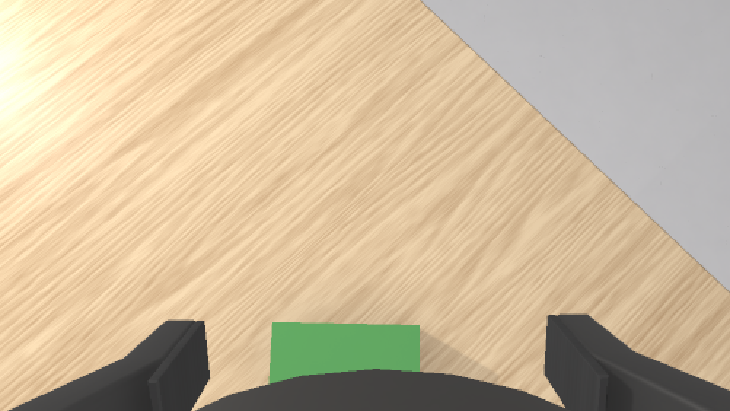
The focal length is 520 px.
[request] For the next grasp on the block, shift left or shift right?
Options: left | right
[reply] left
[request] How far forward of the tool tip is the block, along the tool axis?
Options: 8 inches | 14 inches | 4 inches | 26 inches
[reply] 4 inches
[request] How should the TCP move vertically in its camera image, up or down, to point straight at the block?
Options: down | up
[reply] down
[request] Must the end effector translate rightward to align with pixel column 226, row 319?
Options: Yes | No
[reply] No
